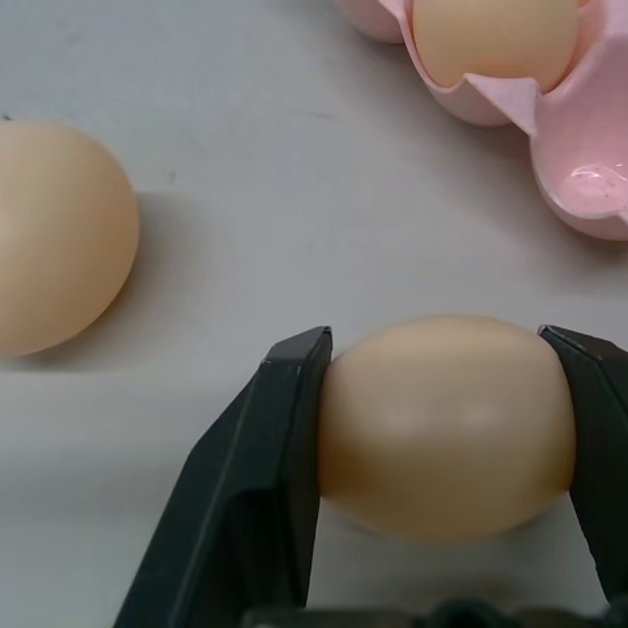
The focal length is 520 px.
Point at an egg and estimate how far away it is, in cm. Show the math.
Position in the image: (448, 421)
Opposite edges: (447, 317), (447, 540)
Apparent span = 540 - 317 = 223 px
Real span ≈ 3.7 cm
Distance = focal length * real span / apparent span = 520 * 3.7 / 223 = 8.6 cm
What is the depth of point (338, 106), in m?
0.148
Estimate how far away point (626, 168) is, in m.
0.136
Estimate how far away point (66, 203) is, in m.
0.095
